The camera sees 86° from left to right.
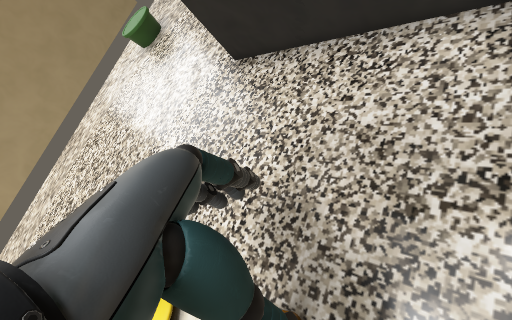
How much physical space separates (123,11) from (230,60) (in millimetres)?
6345

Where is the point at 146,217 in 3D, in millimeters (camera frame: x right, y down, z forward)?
(-36, 19, 89)

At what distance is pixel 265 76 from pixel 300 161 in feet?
0.538

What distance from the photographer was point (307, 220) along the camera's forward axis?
259 mm

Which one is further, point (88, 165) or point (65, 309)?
point (88, 165)

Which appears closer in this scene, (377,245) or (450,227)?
(450,227)

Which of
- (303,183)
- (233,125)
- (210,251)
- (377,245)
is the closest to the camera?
(210,251)

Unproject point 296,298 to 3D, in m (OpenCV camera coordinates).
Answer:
(0.035, 0.118, 0.234)

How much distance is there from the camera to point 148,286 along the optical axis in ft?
0.254

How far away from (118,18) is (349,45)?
645.7 centimetres

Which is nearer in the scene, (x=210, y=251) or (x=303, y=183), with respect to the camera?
(x=210, y=251)

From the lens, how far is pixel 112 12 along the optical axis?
17.600 feet

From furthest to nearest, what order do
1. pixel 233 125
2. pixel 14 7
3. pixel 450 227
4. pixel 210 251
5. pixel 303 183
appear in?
pixel 14 7 > pixel 233 125 > pixel 303 183 > pixel 450 227 > pixel 210 251

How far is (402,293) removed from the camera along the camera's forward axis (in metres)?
0.193

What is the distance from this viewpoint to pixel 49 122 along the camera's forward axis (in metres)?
4.775

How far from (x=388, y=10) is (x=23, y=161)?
5.870 meters

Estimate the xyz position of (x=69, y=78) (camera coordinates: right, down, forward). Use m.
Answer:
(-3.369, -1.472, 4.935)

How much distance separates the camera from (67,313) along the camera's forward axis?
0.201ft

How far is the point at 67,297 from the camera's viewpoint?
63mm

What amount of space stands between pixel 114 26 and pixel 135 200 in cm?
656.0

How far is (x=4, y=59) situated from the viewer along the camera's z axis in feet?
14.030

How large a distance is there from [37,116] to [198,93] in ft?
18.171

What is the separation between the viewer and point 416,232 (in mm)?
204
